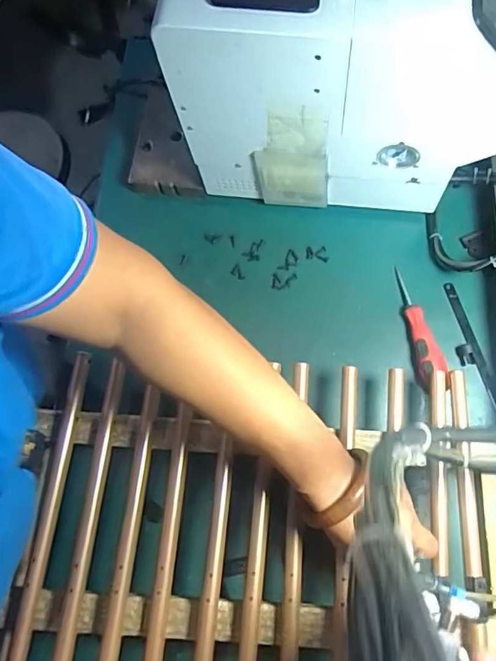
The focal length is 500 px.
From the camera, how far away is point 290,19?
393mm

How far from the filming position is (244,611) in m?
0.48

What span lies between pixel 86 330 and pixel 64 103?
1.95 meters

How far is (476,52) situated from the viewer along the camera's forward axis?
1.353 feet

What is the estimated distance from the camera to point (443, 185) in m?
0.56

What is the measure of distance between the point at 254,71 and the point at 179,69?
7.1 cm

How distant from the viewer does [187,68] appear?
0.45m

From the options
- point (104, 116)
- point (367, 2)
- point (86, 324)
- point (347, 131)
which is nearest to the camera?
point (86, 324)

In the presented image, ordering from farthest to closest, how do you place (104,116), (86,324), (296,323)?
(104,116), (296,323), (86,324)

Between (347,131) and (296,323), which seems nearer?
(347,131)

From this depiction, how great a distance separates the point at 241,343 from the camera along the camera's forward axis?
0.42 metres

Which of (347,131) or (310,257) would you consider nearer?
(347,131)

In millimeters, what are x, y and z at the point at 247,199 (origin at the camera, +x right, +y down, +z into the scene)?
(1, -177, 661)

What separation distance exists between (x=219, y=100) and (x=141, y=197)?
242 millimetres

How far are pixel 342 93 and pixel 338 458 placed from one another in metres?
0.33

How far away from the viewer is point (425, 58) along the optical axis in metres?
0.42

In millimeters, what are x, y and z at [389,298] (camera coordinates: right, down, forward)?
(181, -42, 615)

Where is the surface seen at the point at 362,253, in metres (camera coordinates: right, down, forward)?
(0.151, -0.102, 0.633)

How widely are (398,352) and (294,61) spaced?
34.5 cm

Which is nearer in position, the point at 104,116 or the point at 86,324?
the point at 86,324

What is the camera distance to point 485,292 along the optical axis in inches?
23.10

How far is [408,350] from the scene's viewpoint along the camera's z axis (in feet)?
1.93

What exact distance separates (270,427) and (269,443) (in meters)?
0.01
